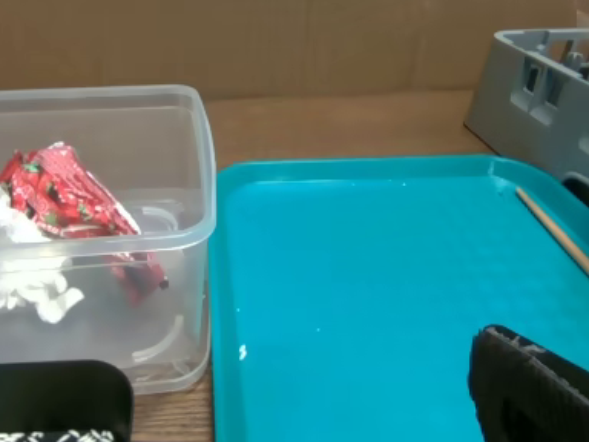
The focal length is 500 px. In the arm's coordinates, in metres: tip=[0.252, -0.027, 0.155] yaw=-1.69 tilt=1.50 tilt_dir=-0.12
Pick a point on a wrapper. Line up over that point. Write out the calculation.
Wrapper: pixel (57, 198)
Spot straight below the gripper: below the image
Gap right in the image ≈ -0.109 m
Gap up in the image ≈ 0.194 m
Image right, in the arm's axes = (cos(yaw), sin(yaw)) = (cos(-1.69), sin(-1.69)) = (-0.119, -0.993)
Image up, in the arm's axes = (-sin(yaw), cos(yaw)) = (0.993, -0.119)
Move = gap right × image right + gap up × image up = -0.109 × (-0.119, -0.993) + 0.194 × (0.993, -0.119) = (0.206, 0.085) m
New position = tip + move = (0.252, -0.027) + (0.206, 0.085) = (0.458, 0.058) m
Distance to move = √(0.206² + 0.085²) = 0.223 m
Lined up to begin with (within 0.02 m)? 0.223 ≥ 0.02, so no
